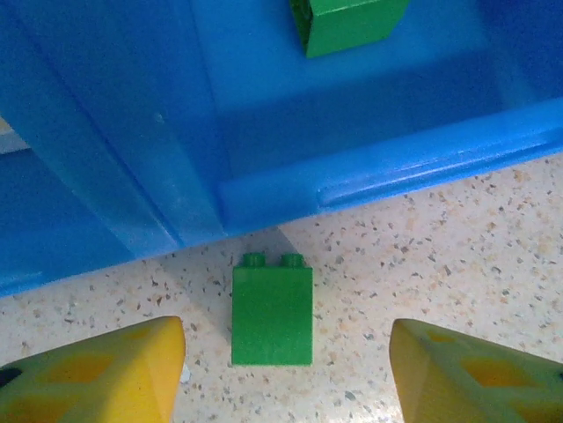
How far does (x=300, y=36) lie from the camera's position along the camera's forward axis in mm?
150

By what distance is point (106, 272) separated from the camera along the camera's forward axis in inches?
5.81

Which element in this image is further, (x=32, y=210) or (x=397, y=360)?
(x=32, y=210)

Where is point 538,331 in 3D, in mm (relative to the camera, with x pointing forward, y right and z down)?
(149, 113, 53)

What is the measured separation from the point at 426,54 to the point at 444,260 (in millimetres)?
92

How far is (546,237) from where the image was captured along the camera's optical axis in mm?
151

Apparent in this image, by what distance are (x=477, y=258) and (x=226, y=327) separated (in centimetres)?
11.4

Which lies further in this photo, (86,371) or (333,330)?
(333,330)

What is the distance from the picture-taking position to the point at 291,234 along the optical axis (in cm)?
15.0

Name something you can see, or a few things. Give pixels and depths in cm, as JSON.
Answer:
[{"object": "bin wall", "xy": [352, 181], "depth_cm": 9.6}, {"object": "green brick", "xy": [271, 312], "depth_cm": 13.3}, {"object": "table", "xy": [422, 265], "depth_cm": 15.0}]

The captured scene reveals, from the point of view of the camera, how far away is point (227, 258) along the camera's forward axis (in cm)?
14.9

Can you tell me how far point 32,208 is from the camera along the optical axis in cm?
14.6

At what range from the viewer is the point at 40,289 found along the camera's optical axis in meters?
0.15

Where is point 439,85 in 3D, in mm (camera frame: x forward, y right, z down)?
(150, 70, -55)

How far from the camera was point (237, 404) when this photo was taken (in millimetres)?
145

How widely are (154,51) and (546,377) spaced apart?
0.09 meters

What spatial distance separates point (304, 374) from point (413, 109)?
0.12m

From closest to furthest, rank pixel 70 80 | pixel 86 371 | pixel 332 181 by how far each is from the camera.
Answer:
pixel 70 80, pixel 86 371, pixel 332 181
